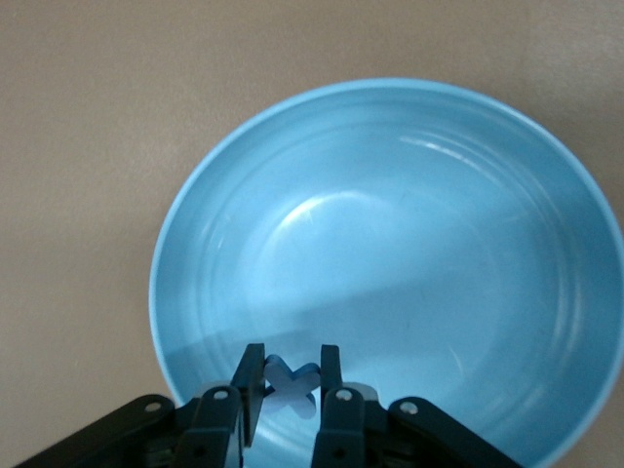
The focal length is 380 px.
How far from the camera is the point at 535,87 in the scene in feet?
0.517

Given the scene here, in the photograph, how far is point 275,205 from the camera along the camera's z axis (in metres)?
0.171

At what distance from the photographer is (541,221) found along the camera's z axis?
0.524 ft

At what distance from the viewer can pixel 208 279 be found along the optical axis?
0.585 feet

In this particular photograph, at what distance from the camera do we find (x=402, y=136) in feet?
0.516

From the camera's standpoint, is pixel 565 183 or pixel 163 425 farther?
pixel 565 183

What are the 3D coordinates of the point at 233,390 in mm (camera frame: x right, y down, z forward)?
(-26, 49, 120)

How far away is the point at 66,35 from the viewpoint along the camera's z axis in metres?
0.169

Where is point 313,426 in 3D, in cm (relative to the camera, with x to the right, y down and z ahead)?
(-0.1, 9.8, 19.7)

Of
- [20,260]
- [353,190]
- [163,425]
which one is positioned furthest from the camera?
[20,260]

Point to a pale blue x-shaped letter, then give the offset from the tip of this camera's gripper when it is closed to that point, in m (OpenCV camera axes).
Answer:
[293,383], offset (0.002, -0.005, -0.016)

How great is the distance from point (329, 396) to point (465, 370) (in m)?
0.096

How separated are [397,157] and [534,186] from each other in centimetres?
5.7

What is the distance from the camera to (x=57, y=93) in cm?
17.5

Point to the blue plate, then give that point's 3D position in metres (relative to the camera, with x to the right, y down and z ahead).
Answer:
(409,245), at (0.043, 0.003, 0.172)

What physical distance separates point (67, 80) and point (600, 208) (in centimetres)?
23.2

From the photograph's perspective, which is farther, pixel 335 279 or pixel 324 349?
pixel 335 279

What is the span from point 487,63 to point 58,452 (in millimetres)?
195

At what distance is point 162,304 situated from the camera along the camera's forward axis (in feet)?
0.551
